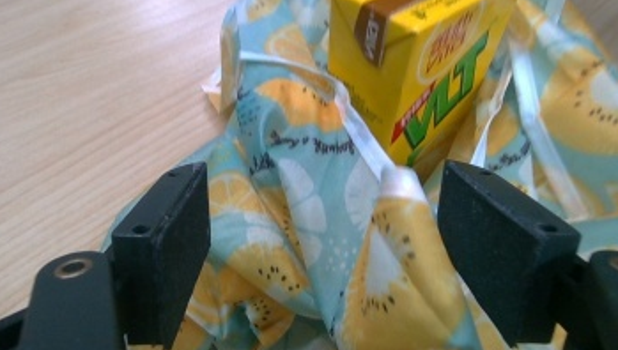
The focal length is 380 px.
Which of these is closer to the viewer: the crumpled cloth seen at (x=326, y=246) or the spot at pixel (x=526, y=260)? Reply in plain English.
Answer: the spot at pixel (x=526, y=260)
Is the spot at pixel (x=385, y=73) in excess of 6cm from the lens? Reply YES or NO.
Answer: YES.
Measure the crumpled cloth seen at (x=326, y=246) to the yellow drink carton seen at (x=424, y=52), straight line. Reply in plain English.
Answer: About 7.5cm.
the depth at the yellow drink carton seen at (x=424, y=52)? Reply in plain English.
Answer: The camera is 13.5cm from the yellow drink carton seen at (x=424, y=52).
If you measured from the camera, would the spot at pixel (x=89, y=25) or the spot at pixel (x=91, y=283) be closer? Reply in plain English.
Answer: The spot at pixel (x=91, y=283), I think.
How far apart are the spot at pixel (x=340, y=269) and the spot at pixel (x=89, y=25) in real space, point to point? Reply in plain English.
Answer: The distance is about 32.2cm.
